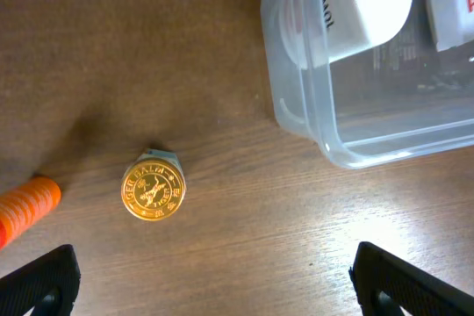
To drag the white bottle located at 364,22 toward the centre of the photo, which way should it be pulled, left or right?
left
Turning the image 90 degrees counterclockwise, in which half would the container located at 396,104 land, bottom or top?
top
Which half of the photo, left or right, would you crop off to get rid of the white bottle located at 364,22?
right
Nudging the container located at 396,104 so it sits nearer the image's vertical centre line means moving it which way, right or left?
left
